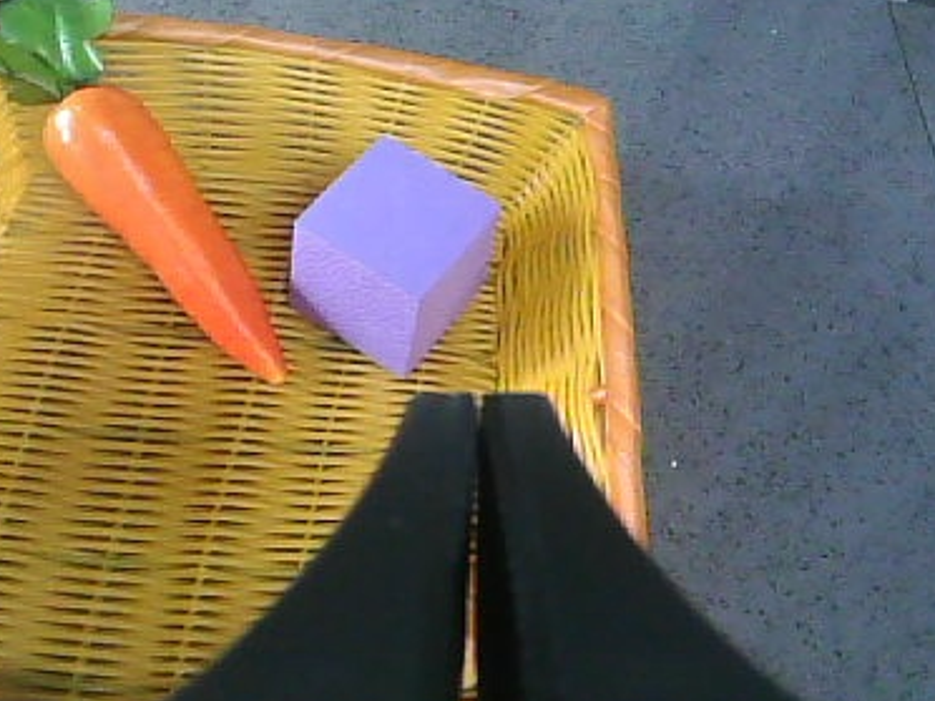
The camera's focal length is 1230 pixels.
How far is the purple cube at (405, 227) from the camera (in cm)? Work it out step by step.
Actual size ≈ 7.9 cm
Edges: (337, 331), (446, 168)
Size in the image = sqrt((446 - 337)^2 + (331 - 168)^2) = 196 px
Depth = focal length * actual size / size in the image = 1230 * 7.9 / 196 = 49.6 cm
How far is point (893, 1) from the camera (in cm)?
75.7
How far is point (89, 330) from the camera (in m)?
0.493
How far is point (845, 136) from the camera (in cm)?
67.3
